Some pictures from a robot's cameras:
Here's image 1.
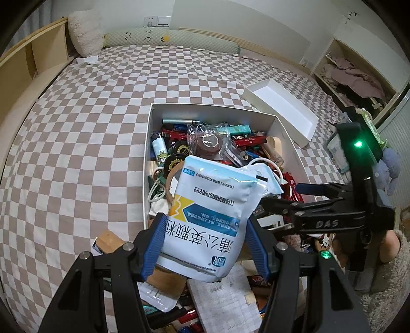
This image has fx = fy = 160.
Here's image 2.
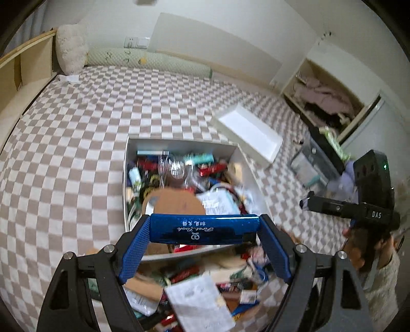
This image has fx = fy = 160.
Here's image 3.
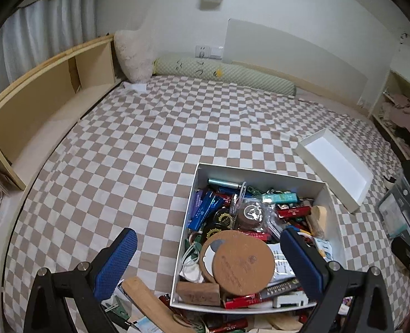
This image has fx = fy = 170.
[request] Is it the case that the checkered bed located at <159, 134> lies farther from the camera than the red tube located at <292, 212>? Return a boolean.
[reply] True
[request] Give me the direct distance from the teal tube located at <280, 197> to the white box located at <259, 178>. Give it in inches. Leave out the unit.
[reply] 2.5
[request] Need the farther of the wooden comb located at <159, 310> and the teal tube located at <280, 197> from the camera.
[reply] teal tube
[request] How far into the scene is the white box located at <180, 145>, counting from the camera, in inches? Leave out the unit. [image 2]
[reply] 15.8
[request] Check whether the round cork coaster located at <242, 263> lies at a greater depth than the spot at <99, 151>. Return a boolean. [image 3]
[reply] False
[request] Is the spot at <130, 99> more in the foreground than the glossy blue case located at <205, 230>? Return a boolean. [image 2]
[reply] False
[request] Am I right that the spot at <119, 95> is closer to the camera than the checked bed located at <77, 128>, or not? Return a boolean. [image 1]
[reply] False
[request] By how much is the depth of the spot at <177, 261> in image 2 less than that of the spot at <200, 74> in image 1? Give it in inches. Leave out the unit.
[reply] 10.6
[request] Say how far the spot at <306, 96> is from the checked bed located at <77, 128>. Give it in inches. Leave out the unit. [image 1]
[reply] 48.1
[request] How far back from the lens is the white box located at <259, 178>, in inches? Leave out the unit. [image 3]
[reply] 14.0
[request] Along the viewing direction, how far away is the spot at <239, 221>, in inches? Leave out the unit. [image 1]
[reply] 4.3
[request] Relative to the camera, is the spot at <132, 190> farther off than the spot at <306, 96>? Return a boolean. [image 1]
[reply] False
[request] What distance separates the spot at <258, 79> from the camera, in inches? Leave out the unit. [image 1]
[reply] 27.9
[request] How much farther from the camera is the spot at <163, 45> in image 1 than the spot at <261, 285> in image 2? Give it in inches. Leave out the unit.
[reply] 13.8
